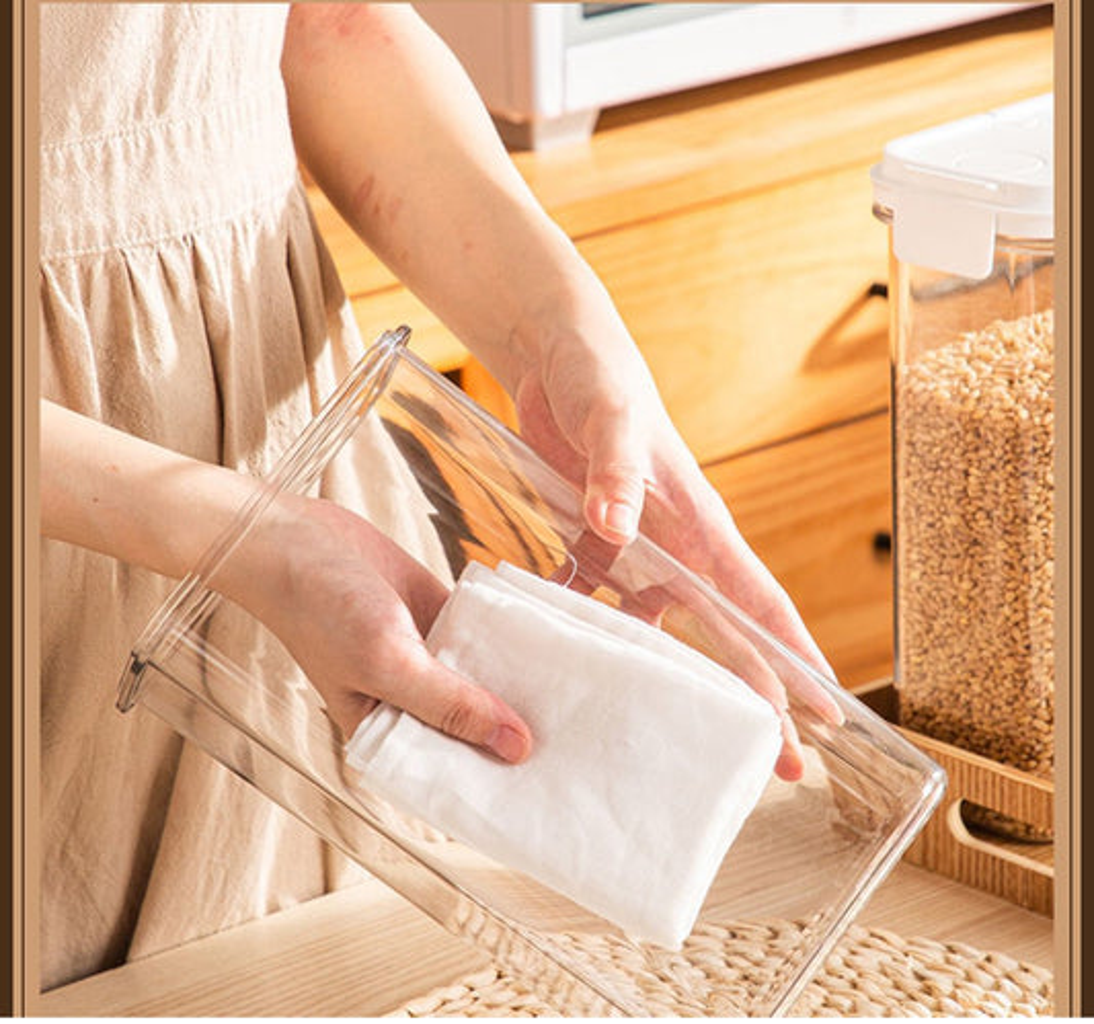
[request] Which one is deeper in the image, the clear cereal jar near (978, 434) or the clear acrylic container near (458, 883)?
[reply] The clear cereal jar
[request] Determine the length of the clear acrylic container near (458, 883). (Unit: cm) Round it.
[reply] 26 centimeters
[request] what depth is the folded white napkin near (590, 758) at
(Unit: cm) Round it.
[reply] 90 centimeters
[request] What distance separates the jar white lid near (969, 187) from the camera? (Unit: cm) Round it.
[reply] 114 centimeters
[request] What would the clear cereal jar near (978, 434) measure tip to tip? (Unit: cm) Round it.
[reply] 31 centimeters
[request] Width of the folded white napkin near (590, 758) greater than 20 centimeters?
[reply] No
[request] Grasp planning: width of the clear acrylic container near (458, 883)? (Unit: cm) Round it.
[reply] 15 centimeters
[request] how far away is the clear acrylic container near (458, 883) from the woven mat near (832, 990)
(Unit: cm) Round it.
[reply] 20 centimeters
